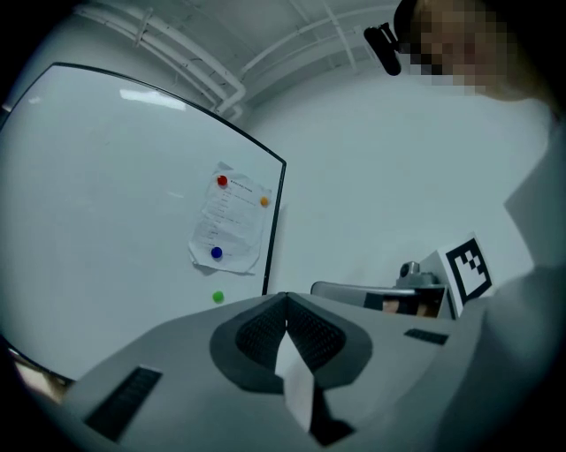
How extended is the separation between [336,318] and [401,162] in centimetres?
70.8

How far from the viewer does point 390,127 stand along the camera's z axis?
0.503 metres

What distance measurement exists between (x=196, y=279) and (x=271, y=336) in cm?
29.7

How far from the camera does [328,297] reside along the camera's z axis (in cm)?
11.6

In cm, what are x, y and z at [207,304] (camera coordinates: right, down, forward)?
(-19.8, 20.3, 29.0)

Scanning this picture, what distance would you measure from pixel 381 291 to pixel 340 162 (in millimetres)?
682

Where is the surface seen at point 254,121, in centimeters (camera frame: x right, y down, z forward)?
(-38.6, -138.7, 147.4)

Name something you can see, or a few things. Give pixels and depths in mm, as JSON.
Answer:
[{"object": "orange magnet", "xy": [263, 201], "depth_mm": 452}, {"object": "red magnet", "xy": [222, 181], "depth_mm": 355}]

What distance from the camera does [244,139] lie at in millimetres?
422

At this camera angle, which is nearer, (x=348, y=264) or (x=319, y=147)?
(x=348, y=264)

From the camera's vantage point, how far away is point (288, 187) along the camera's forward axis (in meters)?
0.758

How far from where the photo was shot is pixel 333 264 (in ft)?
1.655

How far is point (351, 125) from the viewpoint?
25.30 inches

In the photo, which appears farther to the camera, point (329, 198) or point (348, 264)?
point (329, 198)

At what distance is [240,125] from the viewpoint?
5.011 feet

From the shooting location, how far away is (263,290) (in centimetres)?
41.5

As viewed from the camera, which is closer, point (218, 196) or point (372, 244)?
point (218, 196)

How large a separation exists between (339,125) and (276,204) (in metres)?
0.703
